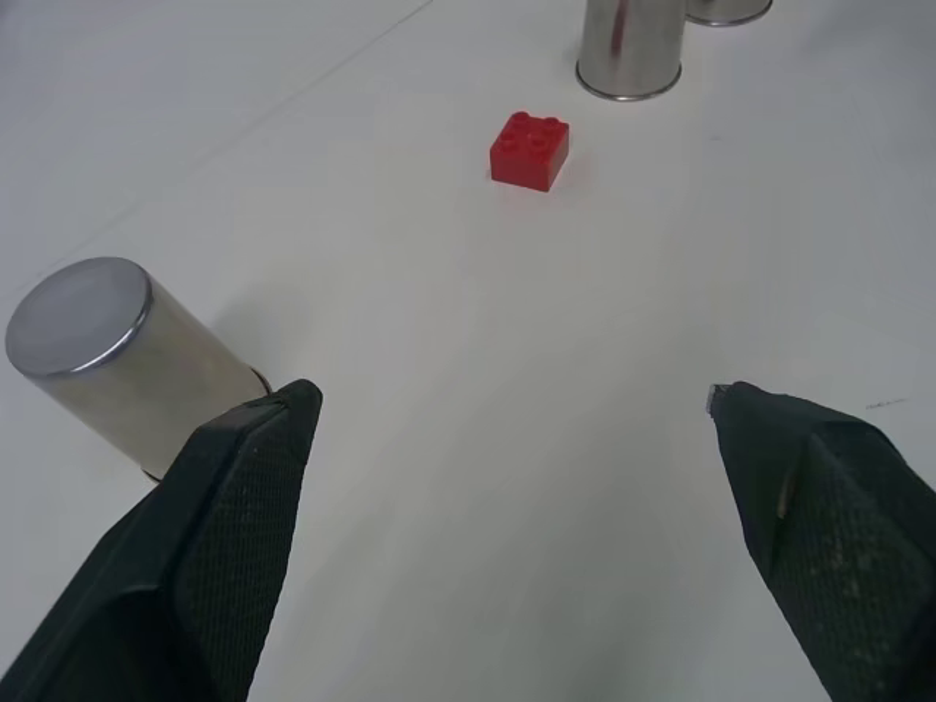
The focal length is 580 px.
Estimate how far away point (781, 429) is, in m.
0.08
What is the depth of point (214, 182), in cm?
32.6
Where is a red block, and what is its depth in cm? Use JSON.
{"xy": [531, 146], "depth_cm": 27.6}
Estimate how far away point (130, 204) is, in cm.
32.5
